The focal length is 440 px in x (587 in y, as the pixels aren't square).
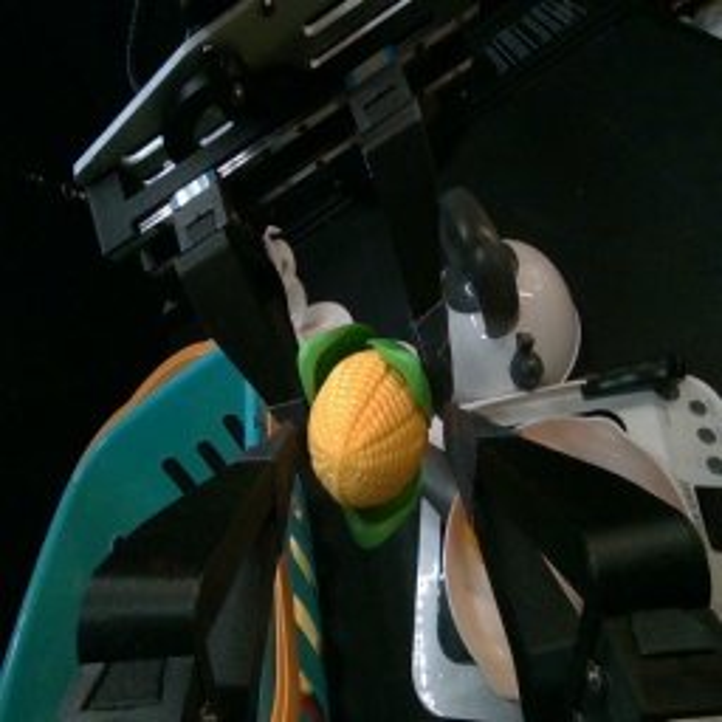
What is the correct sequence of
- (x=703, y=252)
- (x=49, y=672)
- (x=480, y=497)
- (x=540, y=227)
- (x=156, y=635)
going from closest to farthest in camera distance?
(x=156, y=635)
(x=480, y=497)
(x=49, y=672)
(x=703, y=252)
(x=540, y=227)

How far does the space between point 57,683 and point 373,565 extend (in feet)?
0.704

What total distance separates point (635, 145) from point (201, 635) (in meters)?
0.531

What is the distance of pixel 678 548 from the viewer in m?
0.071

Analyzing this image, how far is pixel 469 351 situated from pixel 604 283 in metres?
0.151

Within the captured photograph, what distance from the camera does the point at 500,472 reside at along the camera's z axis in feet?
0.341

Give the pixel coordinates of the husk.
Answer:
(334, 362)

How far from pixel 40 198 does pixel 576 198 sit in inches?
26.11

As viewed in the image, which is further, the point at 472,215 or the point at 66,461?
the point at 66,461

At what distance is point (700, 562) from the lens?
0.232 ft

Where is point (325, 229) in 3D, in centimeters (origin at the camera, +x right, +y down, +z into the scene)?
(-4.2, -15.2, 66.3)

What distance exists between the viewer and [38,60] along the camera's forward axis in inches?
25.47

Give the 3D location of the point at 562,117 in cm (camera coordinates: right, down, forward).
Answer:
(25.5, -22.6, 53.1)

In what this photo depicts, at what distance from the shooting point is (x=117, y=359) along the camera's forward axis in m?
0.624

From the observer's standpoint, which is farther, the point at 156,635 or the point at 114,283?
the point at 114,283

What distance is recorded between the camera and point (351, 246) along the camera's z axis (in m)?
0.604

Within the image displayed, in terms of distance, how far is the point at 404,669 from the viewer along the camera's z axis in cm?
29.1

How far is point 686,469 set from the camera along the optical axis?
0.789 feet
